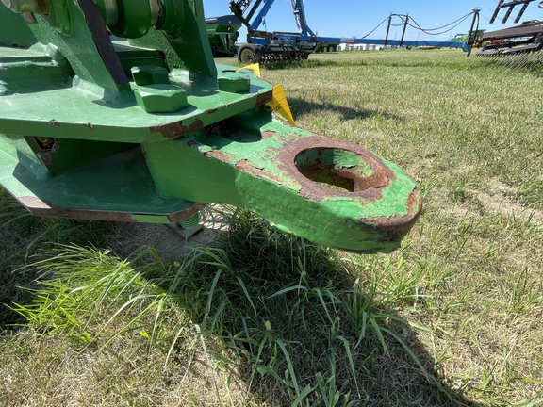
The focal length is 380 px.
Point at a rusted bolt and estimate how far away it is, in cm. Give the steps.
Pixel: (160, 98)
Edge pixels: (136, 97), (186, 99)
Span in the image = sqrt((186 - 136)^2 + (99 - 97)^2) = 50 px
Real span ≈ 4.9 cm
Depth = focal length * real span / span in the image = 380 * 4.9 / 50 = 37.2 cm
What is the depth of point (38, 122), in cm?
36.5
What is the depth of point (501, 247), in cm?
53.9
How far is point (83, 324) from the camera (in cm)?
46.7
